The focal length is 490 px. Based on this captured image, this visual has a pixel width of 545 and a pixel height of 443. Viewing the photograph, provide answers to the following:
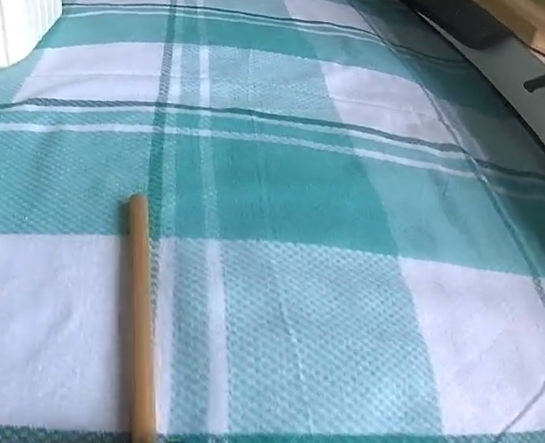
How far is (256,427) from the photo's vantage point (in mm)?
129

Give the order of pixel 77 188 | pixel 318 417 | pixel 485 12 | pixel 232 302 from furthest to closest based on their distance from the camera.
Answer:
pixel 485 12 → pixel 77 188 → pixel 232 302 → pixel 318 417

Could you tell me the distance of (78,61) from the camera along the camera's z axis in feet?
0.88

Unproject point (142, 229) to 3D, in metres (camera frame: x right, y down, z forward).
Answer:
(-0.047, 0.002, 0.172)

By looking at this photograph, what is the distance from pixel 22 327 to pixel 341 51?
0.30 metres

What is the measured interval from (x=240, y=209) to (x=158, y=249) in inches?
1.58

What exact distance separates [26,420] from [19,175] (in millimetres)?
112

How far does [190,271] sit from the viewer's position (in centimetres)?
16.5

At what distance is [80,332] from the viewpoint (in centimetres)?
13.7

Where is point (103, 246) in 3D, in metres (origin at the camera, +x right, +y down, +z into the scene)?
(-0.059, 0.008, 0.165)

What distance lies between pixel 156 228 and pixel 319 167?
0.09 metres

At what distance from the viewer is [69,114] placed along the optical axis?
22.3 centimetres

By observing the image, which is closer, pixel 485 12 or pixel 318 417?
pixel 318 417

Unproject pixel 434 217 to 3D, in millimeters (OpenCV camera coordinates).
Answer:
(78, -5, 224)

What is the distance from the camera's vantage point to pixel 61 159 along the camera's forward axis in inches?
7.74

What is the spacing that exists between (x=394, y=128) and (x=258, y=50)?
107 mm

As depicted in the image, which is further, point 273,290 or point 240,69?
point 240,69

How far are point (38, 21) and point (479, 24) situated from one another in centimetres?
34.3

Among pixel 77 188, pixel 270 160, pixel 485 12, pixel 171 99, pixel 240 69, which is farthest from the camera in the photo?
pixel 485 12

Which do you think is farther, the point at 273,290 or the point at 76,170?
the point at 76,170

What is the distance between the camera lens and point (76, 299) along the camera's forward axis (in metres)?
0.14

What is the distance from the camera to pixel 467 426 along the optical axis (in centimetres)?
14.6

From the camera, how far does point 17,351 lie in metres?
0.13
